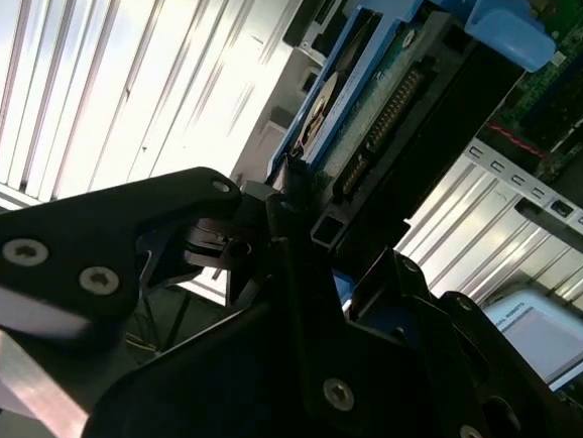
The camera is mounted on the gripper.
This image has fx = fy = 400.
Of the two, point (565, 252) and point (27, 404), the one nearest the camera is point (27, 404).
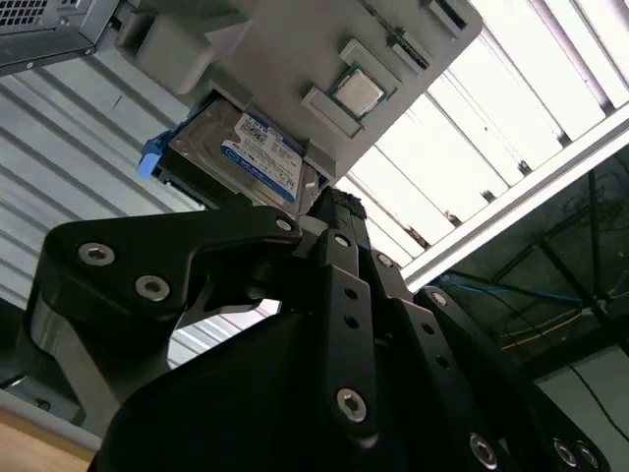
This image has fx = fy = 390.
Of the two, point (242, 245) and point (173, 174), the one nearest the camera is point (242, 245).
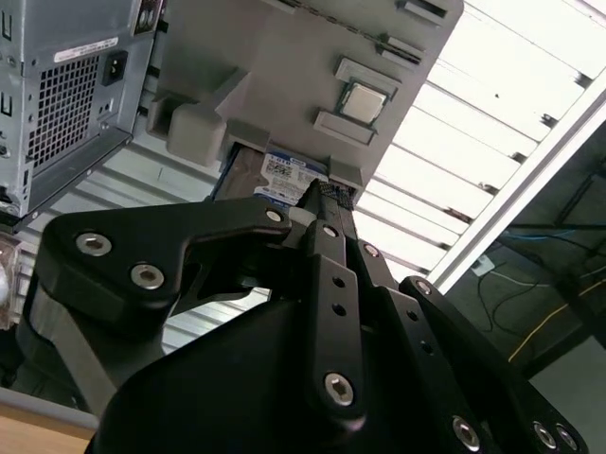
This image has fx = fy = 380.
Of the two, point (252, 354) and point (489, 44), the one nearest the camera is point (252, 354).
